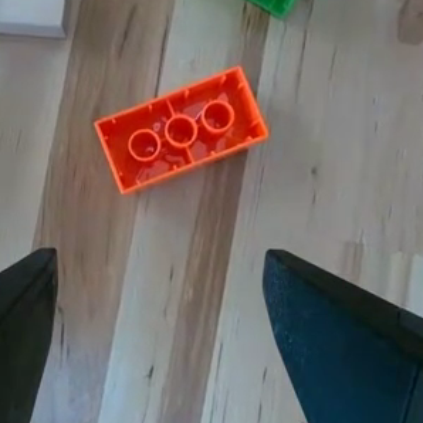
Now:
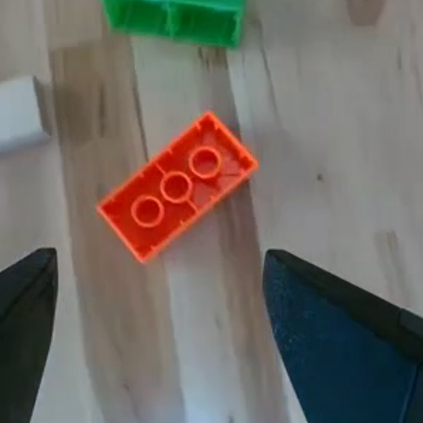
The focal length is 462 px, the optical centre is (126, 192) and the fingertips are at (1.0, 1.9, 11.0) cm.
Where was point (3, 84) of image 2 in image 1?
out of view
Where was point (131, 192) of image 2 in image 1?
[133, 119]
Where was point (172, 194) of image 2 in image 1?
[174, 136]
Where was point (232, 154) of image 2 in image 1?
[244, 117]
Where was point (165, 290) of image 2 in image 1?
[130, 227]
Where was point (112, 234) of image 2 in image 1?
[100, 154]
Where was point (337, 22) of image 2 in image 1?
[383, 30]
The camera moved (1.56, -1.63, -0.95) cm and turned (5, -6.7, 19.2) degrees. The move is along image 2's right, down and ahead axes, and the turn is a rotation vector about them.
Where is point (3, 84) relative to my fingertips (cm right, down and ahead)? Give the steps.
In image 1: out of view, so can't triangulate
Estimated depth ≈ 22.4 cm
Right of the camera = (x − centre x) × depth / focal length = (3 − 126) × 22.4 / 462 = -6.0 cm
Down from the camera = (y − centre y) × depth / focal length = (84 − 192) × 22.4 / 462 = -5.2 cm
From the fingertips = (right, down, depth) − fingertips = (-6.0, -5.2, 22.4) − (1.0, 1.9, 11.0) = (-7.0, -7.1, 11.4) cm
Between the fingers? no
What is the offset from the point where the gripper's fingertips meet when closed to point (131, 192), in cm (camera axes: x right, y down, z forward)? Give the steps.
In image 1: (133, 119)
Lens distortion: small
Corrected for the turn = (133, 119) rotated by (-5, 6.7, -19.2) degrees = (168, 152)
Parallax in y = 152 − 192 = -40 px
Pixels from centre = 152 − 192 = -40 px
Depth = (focal length × move down − pixels from centre × move ahead) / parallax = (462 × (-1.63) − (-40) × (-0.95)) / (-40) = (-753.06 − 38) / (-40) = -791.06 / (-40) = 19.8 cm
Right of the camera = (x − centre x) × depth / focal length = (131 − 126) × 19.8 / 462 = 0.2 cm
Down from the camera = (y − centre y) × depth / focal length = (192 − 192) × 19.8 / 462 = 0.0 cm
From the fingertips = (right, down, depth) − fingertips = (0.2, 0.0, 19.8) − (1.0, 1.9, 11.0) = (-0.8, -1.9, 8.8) cm
Between the fingers? no
